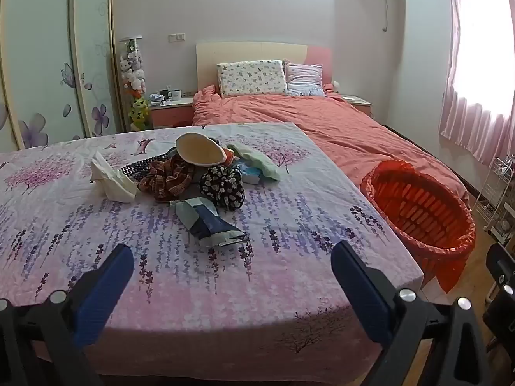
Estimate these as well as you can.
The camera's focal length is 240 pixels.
Which border of the frame, right or left, lies nearest the floral cloth near 40,230? left
The floral cloth near 40,230 sits toward which compass direction, east or west, if this photo was taken with the camera level and looking north? west
Of the two upright gridlines in a rule-of-thirds overlay, which one, right or left, is more distant from the orange basket near 420,205? left
